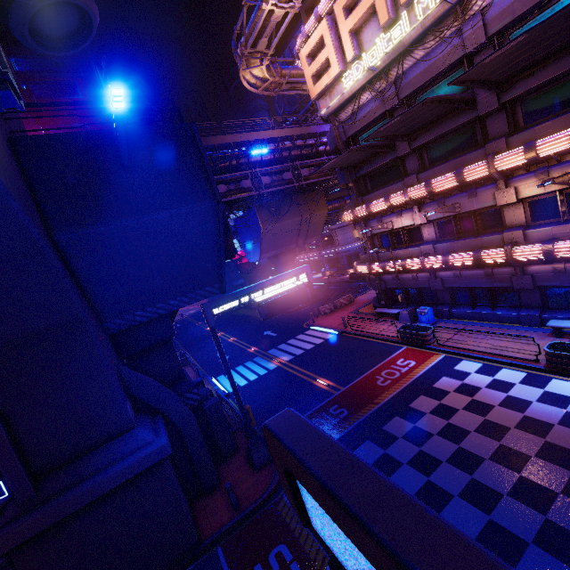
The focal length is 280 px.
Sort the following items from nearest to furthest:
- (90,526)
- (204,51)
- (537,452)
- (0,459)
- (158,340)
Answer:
(0,459), (90,526), (537,452), (158,340), (204,51)

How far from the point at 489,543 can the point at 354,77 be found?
23.1 m

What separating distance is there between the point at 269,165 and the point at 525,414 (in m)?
28.4

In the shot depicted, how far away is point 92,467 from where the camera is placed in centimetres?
819

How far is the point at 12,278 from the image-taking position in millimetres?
7070

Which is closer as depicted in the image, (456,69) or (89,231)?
(89,231)

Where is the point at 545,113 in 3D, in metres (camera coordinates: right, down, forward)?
(12.03, -7.91, 13.16)

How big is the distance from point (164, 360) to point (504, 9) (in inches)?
856

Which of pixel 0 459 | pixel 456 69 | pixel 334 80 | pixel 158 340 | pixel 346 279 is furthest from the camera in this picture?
pixel 346 279

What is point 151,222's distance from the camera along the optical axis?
919 cm

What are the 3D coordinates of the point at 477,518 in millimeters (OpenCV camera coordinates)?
(5302, 6428, 7836)

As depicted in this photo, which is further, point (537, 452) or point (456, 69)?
point (456, 69)

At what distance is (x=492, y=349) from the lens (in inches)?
586

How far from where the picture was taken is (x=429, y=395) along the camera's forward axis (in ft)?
43.5

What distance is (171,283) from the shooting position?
1139 cm

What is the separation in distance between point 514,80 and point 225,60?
7035cm

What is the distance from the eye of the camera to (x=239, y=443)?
13.9 meters

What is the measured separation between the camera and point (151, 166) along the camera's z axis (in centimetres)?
908

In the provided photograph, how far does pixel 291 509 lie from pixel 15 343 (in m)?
9.95

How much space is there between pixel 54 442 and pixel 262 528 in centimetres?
698

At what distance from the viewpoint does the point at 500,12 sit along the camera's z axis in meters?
12.8

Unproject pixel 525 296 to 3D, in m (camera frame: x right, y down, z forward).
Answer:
(13.55, 0.63, 16.03)

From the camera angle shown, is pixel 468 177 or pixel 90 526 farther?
pixel 468 177
